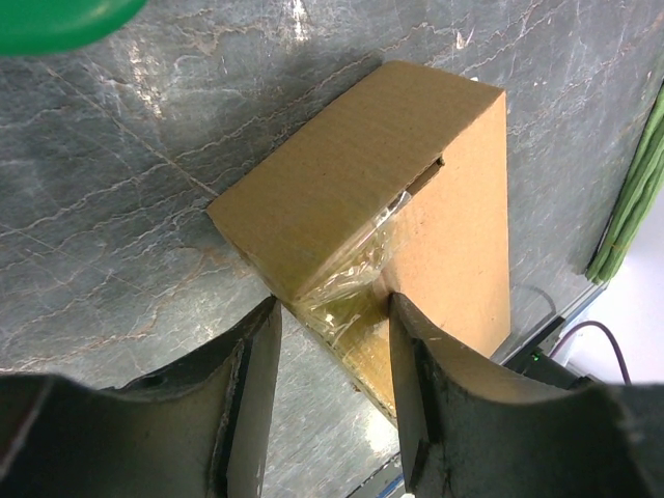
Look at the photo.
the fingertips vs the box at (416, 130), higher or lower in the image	lower
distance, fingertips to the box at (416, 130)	6.7 cm
